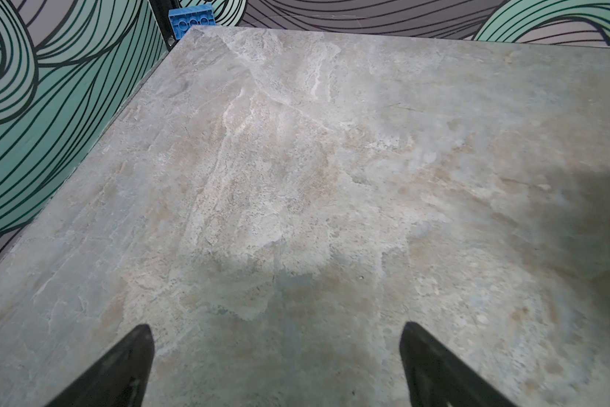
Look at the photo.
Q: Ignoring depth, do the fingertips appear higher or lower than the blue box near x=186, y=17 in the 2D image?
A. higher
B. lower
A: B
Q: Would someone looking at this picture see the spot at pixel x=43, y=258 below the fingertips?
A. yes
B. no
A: B
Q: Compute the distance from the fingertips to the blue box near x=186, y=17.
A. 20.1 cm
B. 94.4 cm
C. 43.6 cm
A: C
